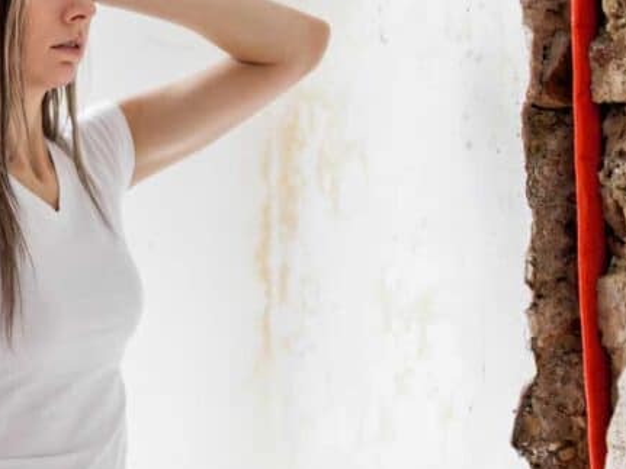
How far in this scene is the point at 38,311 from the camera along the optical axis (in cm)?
135

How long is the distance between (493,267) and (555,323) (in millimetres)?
113

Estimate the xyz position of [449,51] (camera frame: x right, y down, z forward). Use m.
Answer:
(0.16, -0.21, 1.55)

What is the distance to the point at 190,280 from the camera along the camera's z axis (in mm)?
2004

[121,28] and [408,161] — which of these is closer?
[408,161]

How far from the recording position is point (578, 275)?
4.39 ft

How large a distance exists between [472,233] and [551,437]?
9.9 inches

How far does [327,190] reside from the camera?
185cm

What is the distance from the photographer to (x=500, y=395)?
1.45 meters

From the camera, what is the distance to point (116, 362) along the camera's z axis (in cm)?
146

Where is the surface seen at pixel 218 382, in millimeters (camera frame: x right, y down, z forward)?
(-145, 228, 2017)

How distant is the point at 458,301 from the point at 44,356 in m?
0.48

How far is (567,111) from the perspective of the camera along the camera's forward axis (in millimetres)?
1391

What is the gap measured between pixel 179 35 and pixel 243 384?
1.78 ft

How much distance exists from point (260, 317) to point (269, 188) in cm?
20

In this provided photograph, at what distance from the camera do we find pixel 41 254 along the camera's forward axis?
1378mm

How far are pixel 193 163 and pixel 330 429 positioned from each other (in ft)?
1.52

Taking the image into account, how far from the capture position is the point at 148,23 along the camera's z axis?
77.2 inches

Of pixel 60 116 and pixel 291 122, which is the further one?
pixel 291 122

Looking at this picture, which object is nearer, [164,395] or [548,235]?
[548,235]

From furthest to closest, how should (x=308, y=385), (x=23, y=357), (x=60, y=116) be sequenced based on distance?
(x=308, y=385) → (x=60, y=116) → (x=23, y=357)

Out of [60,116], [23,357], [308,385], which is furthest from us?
[308,385]

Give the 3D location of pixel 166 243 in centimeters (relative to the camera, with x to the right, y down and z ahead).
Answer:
(-22, 1, 199)
